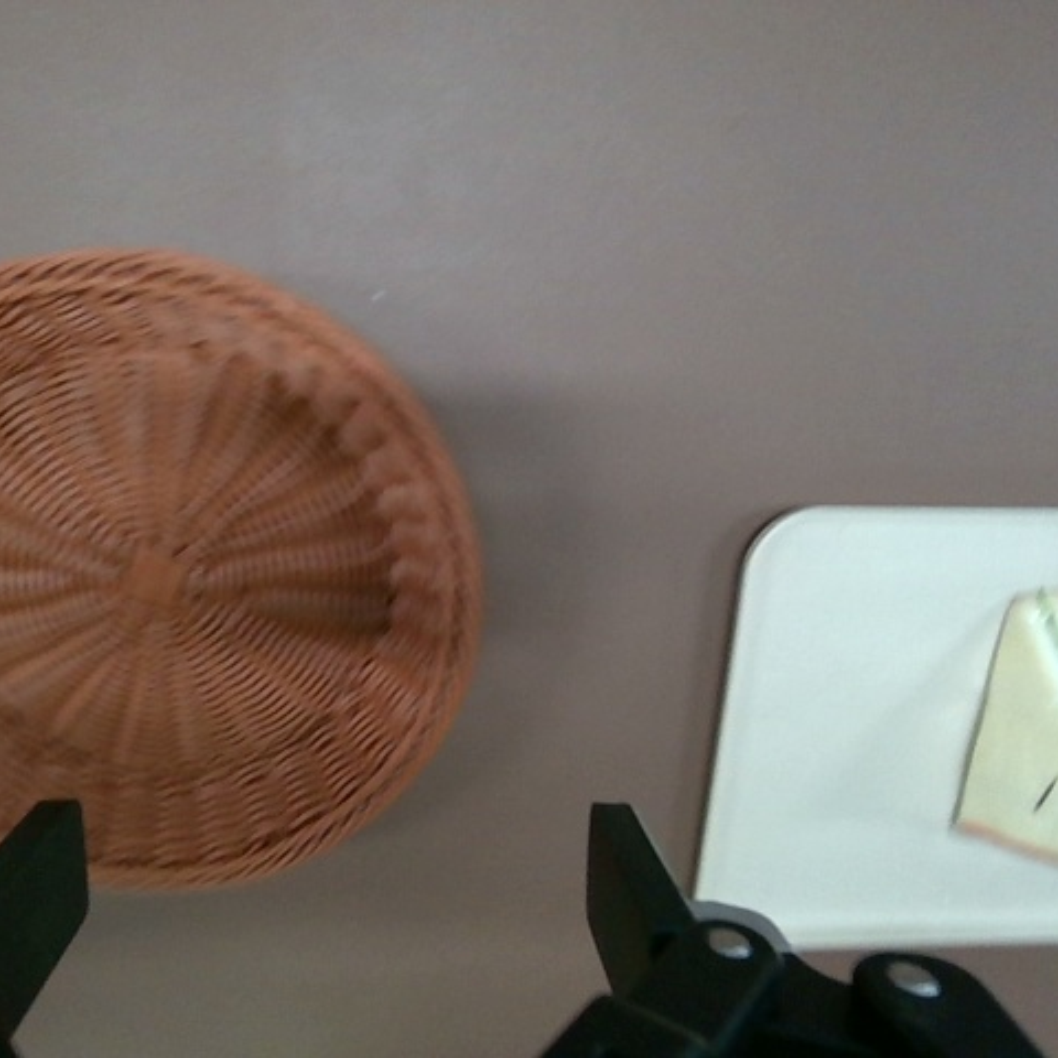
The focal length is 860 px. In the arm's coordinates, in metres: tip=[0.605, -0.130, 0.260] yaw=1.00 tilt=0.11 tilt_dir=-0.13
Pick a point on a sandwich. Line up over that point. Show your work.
Sandwich: at (1039, 741)
Spot straight below the gripper: (352, 514)
Gap right in the image: about 0.345 m
Gap up in the image: about -0.122 m
Image right, in the arm's axes = (cos(yaw), sin(yaw)) = (cos(1.00), sin(1.00)) = (0.540, 0.841)
Image up, in the arm's axes = (-sin(yaw), cos(yaw)) = (-0.841, 0.540)
Move = gap right * image right + gap up * image up = 0.345 * (0.540, 0.841) + (-0.122) * (-0.841, 0.540) = (0.289, 0.224) m
New position = tip + move = (0.605, -0.130) + (0.289, 0.224) = (0.894, 0.094) m
Distance to move = sqrt(0.289^2 + 0.224^2) = 0.366 m
Lined up already (within 0.02 m)? 0.366 >= 0.02, so no
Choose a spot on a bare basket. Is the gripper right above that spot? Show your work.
Bare basket: at (135, 563)
Spot straight below the gripper: (352, 514)
Gap right in the image: about -0.103 m
Gap up in the image: about -0.022 m
Image right, in the arm's axes = (cos(yaw), sin(yaw)) = (cos(1.00), sin(1.00)) = (0.540, 0.841)
Image up, in the arm's axes = (-sin(yaw), cos(yaw)) = (-0.841, 0.540)
Move = gap right * image right + gap up * image up = -0.103 * (0.540, 0.841) + (-0.022) * (-0.841, 0.540) = (-0.037, -0.099) m
New position = tip + move = (0.605, -0.130) + (-0.037, -0.099) = (0.568, -0.229) m
Distance to move = sqrt((-0.037)^2 + (-0.099)^2) = 0.106 m
Lined up (within 0.02 m)? 0.106 >= 0.02, so no
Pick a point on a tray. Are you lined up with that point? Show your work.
Tray: at (843, 728)
Spot straight below the gripper: (352, 514)
Gap right in the image: about 0.266 m
Gap up in the image: about -0.131 m
Image right, in the arm's axes = (cos(yaw), sin(yaw)) = (cos(1.00), sin(1.00)) = (0.540, 0.841)
Image up, in the arm's axes = (-sin(yaw), cos(yaw)) = (-0.841, 0.540)
Move = gap right * image right + gap up * image up = 0.266 * (0.540, 0.841) + (-0.131) * (-0.841, 0.540) = (0.254, 0.153) m
New position = tip + move = (0.605, -0.130) + (0.254, 0.153) = (0.859, 0.023) m
Distance to move = sqrt(0.254^2 + 0.153^2) = 0.297 m
Lined up (within 0.02 m)? 0.297 >= 0.02, so no
